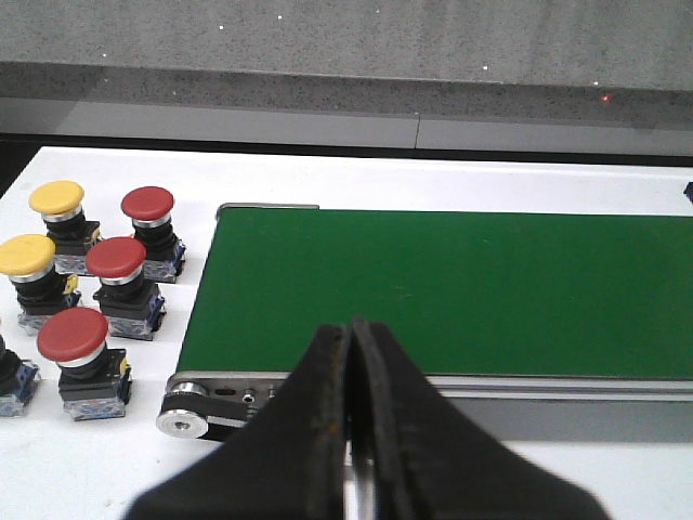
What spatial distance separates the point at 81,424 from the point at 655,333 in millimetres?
371

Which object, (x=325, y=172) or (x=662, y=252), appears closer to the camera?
(x=662, y=252)

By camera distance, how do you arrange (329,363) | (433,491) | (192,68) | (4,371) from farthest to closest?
(192,68)
(4,371)
(329,363)
(433,491)

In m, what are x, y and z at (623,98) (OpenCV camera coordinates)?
(0.279, -0.140, 0.543)

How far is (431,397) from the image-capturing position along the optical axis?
0.270 ft

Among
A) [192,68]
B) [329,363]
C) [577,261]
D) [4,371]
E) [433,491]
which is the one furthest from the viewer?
[192,68]

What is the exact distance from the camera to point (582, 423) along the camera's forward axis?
36.2 centimetres

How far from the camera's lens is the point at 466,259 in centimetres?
37.9

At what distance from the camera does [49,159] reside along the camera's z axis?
22.42 inches

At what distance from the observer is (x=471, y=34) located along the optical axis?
24.73 inches

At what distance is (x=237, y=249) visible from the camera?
0.378 meters

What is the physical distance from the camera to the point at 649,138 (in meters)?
0.587

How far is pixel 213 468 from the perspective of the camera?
6.1 cm

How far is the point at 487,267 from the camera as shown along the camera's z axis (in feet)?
1.226

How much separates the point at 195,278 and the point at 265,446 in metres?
0.400

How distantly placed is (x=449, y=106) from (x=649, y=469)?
1.200 ft

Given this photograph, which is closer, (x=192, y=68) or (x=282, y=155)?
(x=192, y=68)

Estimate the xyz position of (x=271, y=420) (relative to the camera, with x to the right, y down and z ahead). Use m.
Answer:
(-0.011, 0.026, 0.074)

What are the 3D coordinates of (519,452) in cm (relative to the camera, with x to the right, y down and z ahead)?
(10.9, 13.7, 34.0)

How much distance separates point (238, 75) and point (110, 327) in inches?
10.81

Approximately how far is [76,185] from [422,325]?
0.286 m

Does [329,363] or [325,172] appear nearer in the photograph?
[329,363]

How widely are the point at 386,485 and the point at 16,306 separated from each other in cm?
44.2
